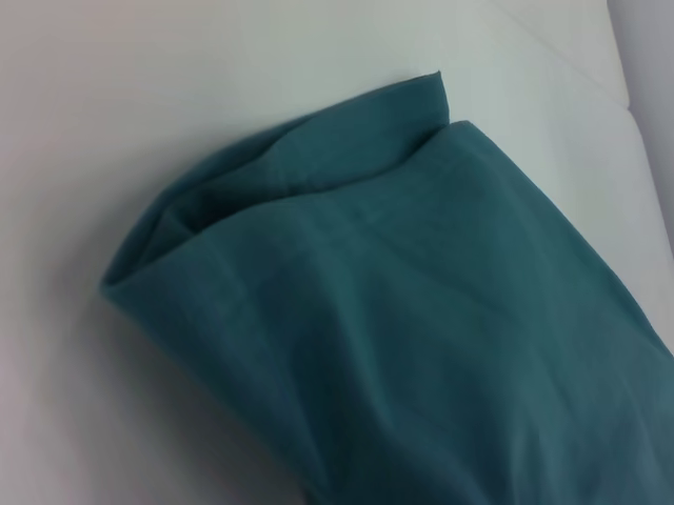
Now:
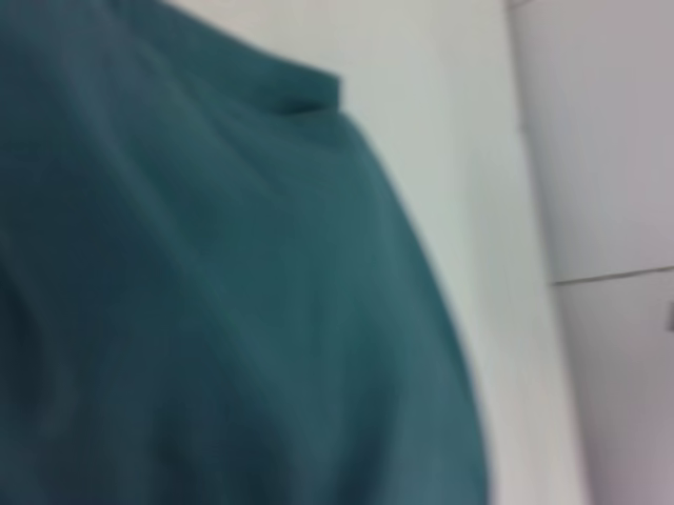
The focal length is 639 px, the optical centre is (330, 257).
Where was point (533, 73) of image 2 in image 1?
[624, 48]
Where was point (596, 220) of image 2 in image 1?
out of view
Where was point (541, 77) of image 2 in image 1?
[634, 52]
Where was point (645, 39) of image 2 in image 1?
out of view
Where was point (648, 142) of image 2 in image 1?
out of view
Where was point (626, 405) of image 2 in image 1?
out of view
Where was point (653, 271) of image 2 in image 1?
out of view
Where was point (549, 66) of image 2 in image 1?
[641, 39]
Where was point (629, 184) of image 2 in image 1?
out of view
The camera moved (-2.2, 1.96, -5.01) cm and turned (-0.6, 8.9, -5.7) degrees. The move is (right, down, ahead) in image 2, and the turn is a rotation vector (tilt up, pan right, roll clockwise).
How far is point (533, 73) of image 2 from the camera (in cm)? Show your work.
Match in image 1: (624, 48)
Lens distortion: small
Corrected for the turn = (624, 48) rotated by (0.6, -8.9, 5.7) degrees = (530, 77)
Shift in y = 77 − 73 = 4 px, too small to triangulate
Estimated depth ≈ 85.5 cm
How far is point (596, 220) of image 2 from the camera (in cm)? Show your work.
Match in image 1: out of view, so can't triangulate
Estimated depth ≈ 80.0 cm
